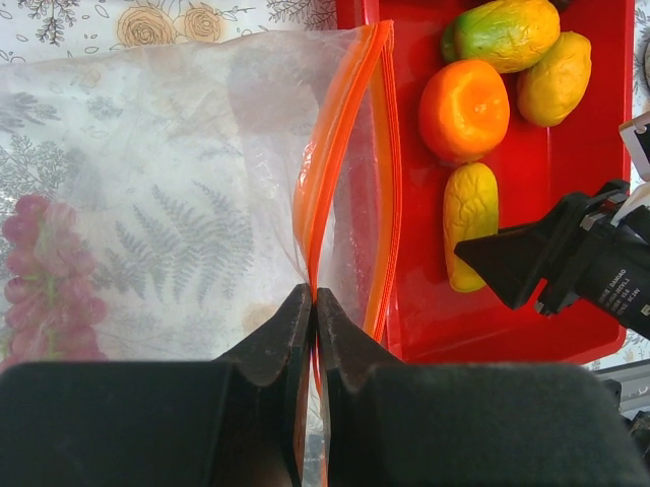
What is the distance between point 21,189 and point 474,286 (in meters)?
0.38

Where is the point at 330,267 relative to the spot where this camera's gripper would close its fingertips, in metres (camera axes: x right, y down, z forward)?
(0.013, 0.000, 0.199)

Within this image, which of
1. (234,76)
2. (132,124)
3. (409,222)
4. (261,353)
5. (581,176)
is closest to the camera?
(261,353)

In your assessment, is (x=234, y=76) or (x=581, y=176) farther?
(x=581, y=176)

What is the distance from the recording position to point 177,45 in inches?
11.55

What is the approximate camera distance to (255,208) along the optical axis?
1.076 ft

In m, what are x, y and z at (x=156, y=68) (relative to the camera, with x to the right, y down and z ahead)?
(-0.117, -0.131, 0.290)

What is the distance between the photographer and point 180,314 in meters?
0.31

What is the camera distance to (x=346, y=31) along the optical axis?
1.076ft

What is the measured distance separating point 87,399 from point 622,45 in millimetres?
496

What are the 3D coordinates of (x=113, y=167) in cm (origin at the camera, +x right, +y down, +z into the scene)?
(-14.7, -5.7, 28.5)

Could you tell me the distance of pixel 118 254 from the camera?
29.2 centimetres

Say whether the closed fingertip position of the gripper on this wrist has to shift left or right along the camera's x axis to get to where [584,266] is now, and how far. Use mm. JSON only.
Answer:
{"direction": "right", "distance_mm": 185}

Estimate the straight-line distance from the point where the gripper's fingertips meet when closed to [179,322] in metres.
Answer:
0.20

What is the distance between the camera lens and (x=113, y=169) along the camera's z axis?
28.5 cm

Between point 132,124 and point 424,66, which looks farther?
point 424,66

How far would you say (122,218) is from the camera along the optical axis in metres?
0.29

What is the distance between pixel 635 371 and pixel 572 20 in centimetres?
48.0

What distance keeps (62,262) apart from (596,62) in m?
0.51

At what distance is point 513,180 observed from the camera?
428 mm

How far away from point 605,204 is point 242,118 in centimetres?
27.3

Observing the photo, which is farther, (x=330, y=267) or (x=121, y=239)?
(x=330, y=267)

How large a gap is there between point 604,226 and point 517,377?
28.3 centimetres

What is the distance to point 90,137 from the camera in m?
0.28

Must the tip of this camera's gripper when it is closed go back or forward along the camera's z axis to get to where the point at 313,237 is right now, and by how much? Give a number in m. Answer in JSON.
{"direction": "back", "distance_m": 0.024}

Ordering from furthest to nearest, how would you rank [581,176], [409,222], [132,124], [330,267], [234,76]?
[581,176] → [409,222] → [330,267] → [234,76] → [132,124]

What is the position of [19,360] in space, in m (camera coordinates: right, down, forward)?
(-0.207, 0.079, 0.274)
